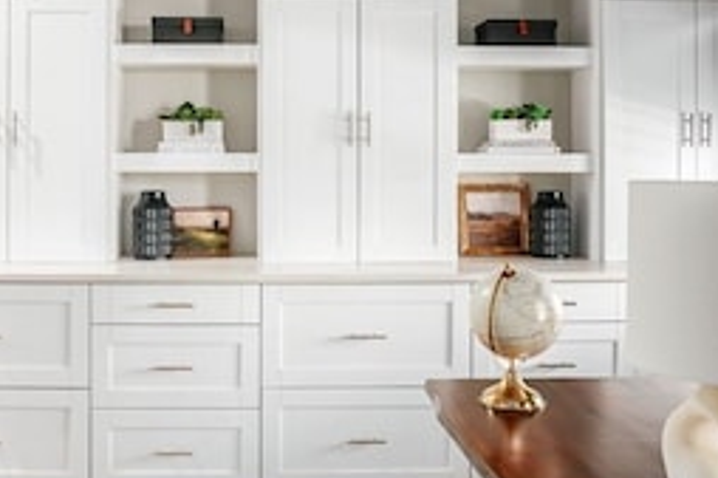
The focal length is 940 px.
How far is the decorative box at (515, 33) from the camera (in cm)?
372.7
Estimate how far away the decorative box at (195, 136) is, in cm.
374.8
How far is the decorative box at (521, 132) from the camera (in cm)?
378.1
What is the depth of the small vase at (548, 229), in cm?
374.2
